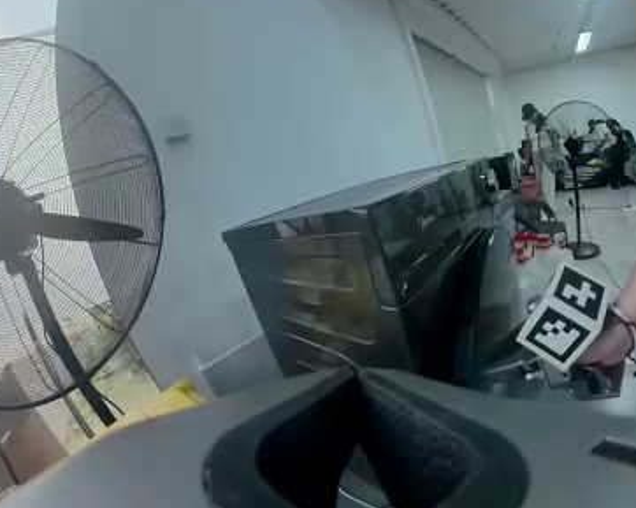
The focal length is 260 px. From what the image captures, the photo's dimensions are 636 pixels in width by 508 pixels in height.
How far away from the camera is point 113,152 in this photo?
1.523 ft

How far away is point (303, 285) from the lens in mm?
444

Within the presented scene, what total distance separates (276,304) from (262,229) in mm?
166

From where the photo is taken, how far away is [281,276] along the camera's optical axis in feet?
1.56

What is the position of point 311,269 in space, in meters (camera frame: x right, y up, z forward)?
(-0.010, -0.025, 0.411)

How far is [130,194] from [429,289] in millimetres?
601

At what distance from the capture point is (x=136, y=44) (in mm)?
747

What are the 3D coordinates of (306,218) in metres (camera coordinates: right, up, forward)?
(-0.016, 0.049, 0.370)

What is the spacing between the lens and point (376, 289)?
13.21 inches

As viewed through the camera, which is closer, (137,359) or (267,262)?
(267,262)

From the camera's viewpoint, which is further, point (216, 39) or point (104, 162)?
point (216, 39)

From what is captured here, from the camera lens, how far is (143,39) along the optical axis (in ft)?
2.50

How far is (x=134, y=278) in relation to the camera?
517 millimetres

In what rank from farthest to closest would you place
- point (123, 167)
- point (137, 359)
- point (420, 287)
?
point (137, 359) → point (123, 167) → point (420, 287)

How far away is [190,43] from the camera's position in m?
0.89

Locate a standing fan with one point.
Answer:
(4, 224)

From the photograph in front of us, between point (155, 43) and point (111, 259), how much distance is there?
90.9 cm

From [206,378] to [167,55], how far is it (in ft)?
3.83
